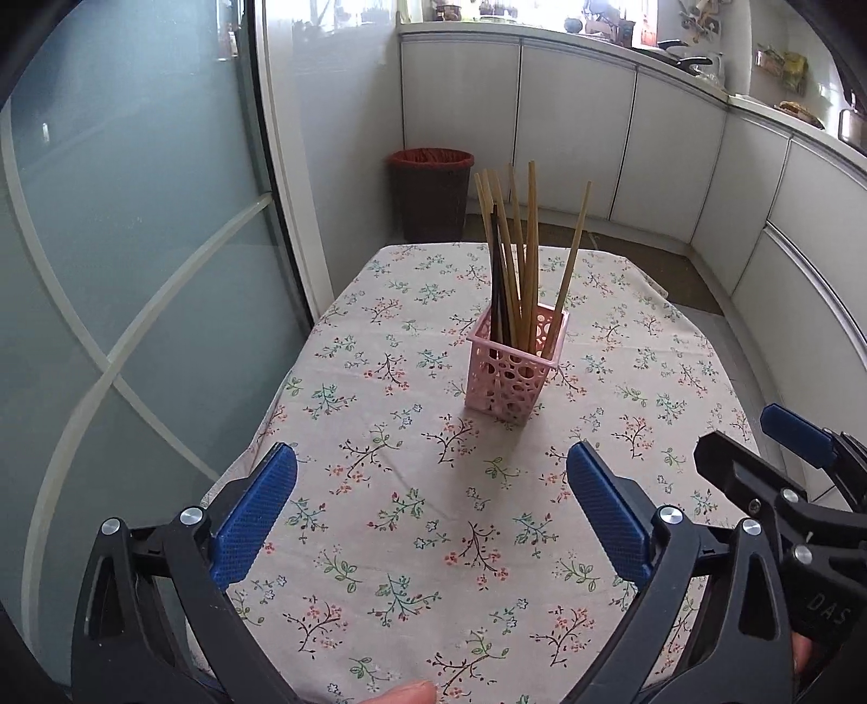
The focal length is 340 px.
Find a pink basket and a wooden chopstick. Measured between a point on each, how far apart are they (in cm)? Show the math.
Pink basket: at (507, 377), depth ≈ 28.8 cm
Wooden chopstick: at (552, 336), depth ≈ 28.6 cm
Offset across the image ≈ 5.6 cm
Depth offset = 28.8 - 28.6 = 0.2 cm
Straight-line distance = sqrt(offset across the image^2 + depth offset^2) = sqrt(5.6^2 + 0.2^2) = 5.6 cm
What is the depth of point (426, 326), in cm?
43.3
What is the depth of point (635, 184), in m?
0.96
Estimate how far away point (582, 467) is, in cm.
9.7
